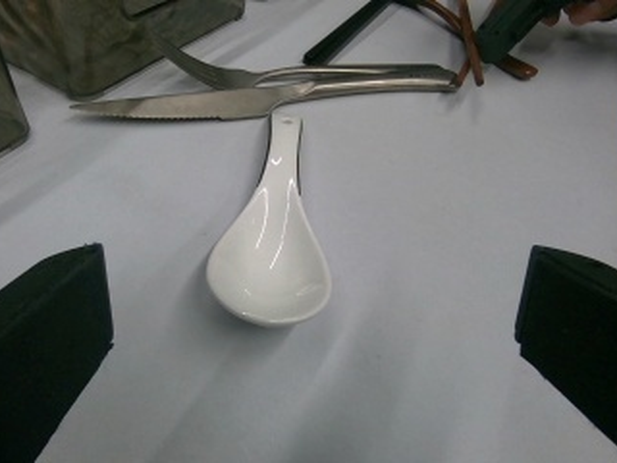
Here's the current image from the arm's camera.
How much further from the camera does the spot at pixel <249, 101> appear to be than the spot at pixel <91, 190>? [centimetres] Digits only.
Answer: 5.4
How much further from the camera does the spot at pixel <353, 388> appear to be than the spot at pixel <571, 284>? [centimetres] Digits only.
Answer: 6.7
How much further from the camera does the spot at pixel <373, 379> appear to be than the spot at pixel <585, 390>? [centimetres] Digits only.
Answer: 7.1
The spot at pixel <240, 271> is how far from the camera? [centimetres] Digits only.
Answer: 14.4
